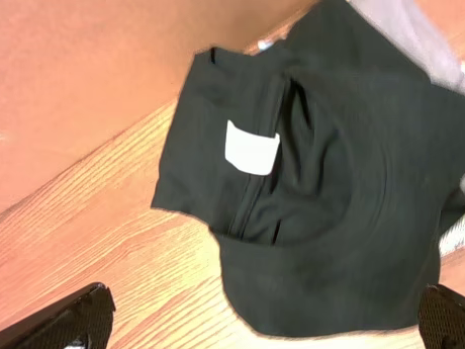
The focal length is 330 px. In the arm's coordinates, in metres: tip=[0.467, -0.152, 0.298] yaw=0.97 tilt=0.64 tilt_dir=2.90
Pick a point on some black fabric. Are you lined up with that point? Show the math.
Black fabric: pixel (327, 227)
Spot straight below the gripper: (319, 261)
Gap right in the image ≈ 0.005 m
Gap up in the image ≈ 0.026 m
Image right, in the arm's axes = (cos(yaw), sin(yaw)) = (cos(0.97), sin(0.97)) = (0.565, 0.825)
Image up, in the arm's axes = (-sin(yaw), cos(yaw)) = (-0.825, 0.565)
Move = gap right · image right + gap up · image up = 0.005 · (0.565, 0.825) + 0.026 · (-0.825, 0.565) = (-0.019, 0.019) m
Target = tip + move = (0.467, -0.152) + (-0.019, 0.019) = (0.448, -0.133) m
Length of the move = √((-0.019)² + 0.019²) = 0.027 m
Lined up (within 0.02 m)? 0.027 ≥ 0.02, so no
